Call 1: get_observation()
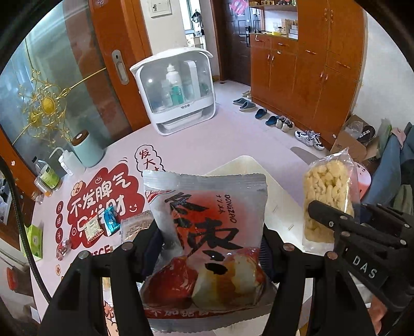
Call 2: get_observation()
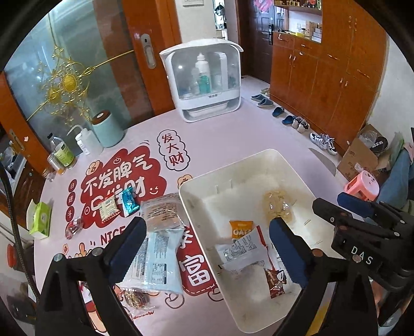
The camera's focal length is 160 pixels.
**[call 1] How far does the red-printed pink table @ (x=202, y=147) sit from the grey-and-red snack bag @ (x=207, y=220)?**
453 mm

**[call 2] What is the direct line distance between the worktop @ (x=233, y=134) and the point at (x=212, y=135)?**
73 mm

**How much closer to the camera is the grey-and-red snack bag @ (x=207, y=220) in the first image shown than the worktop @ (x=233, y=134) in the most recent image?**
446 mm

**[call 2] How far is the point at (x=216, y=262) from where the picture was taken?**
287 mm

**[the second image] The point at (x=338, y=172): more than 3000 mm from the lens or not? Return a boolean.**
false

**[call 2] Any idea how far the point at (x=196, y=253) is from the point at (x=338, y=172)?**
1617 mm

